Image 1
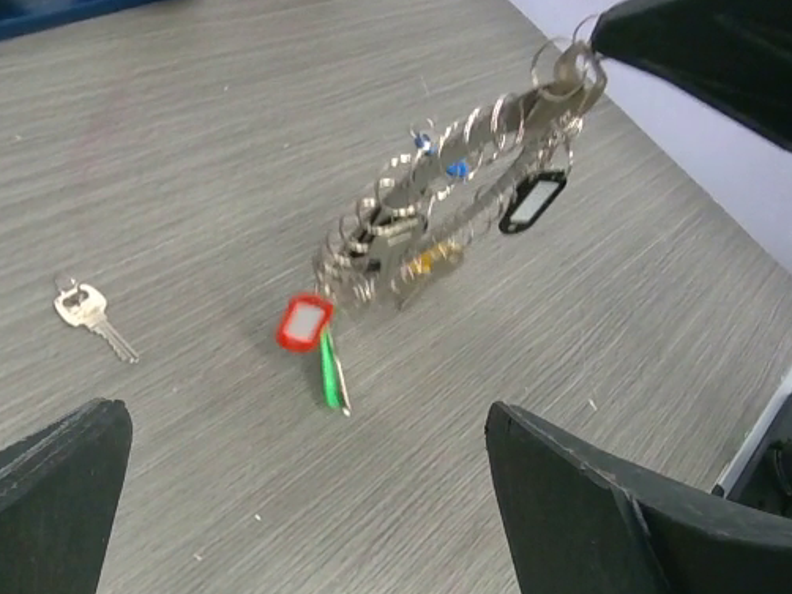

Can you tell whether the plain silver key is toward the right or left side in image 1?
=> Left.
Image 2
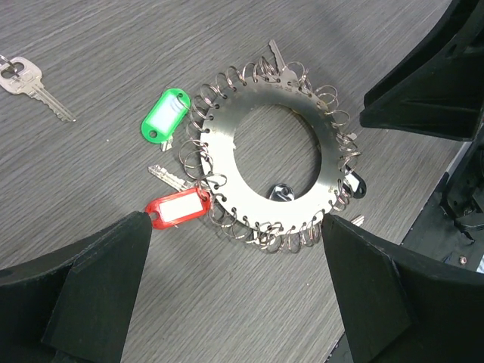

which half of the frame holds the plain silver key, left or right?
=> Left.
